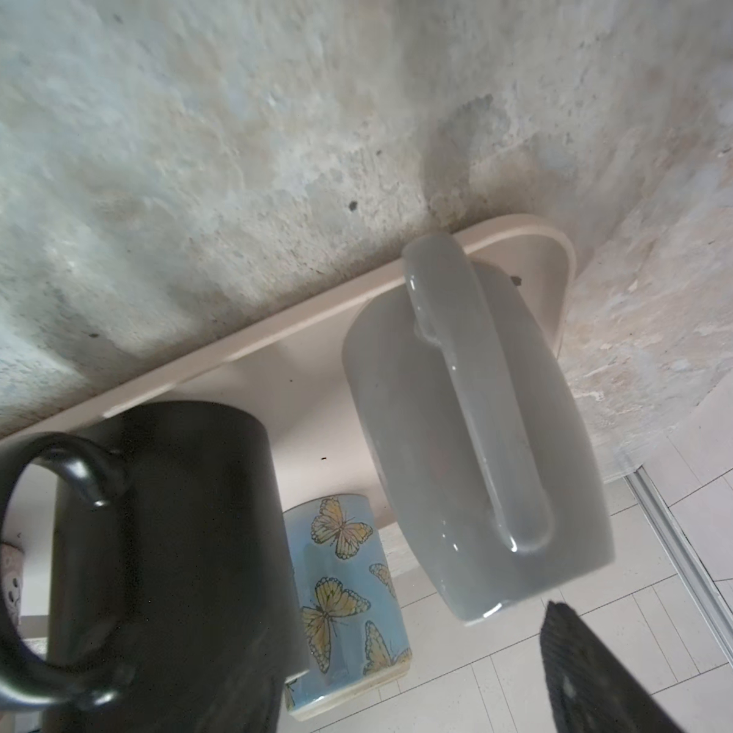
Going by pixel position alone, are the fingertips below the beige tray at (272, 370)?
yes
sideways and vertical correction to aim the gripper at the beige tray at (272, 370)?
left by 56 millimeters; up by 21 millimeters
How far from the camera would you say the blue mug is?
roughly 256 millimeters
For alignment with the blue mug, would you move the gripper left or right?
left
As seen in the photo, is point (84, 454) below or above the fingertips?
above
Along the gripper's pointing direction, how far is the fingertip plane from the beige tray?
roughly 89 millimeters
